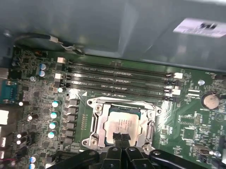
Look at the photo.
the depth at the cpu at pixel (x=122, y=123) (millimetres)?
185 millimetres

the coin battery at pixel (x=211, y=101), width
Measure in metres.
0.020 metres

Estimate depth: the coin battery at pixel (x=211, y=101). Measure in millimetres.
187 millimetres

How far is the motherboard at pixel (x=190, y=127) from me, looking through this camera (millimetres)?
193 millimetres

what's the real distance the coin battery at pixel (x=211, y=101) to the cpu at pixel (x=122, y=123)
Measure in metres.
0.125 metres

